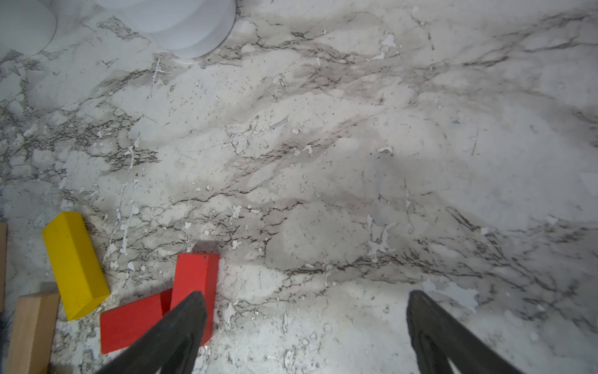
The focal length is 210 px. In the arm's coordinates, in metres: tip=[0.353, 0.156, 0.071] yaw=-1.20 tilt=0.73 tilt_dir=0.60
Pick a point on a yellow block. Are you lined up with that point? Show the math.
Yellow block: pixel (84, 290)
Going straight down, the gripper lands at: (318, 280)
Error right in the image ≈ -0.202 m
Error up in the image ≈ -0.015 m
Image right, in the arm's axes = (cos(yaw), sin(yaw)) = (cos(-1.20), sin(-1.20)) = (0.362, -0.932)
Image up, in the arm's axes = (-sin(yaw), cos(yaw)) = (0.932, 0.362)
Move = error right × image right + error up × image up = -0.202 × (0.362, -0.932) + (-0.015) × (0.932, 0.362) = (-0.087, 0.183) m
Goal = tip + move = (0.353, 0.156) + (-0.087, 0.183) = (0.266, 0.339) m
Length of the move = √((-0.087)² + 0.183²) = 0.203 m
Lined up (within 0.02 m)? 0.203 ≥ 0.02, so no
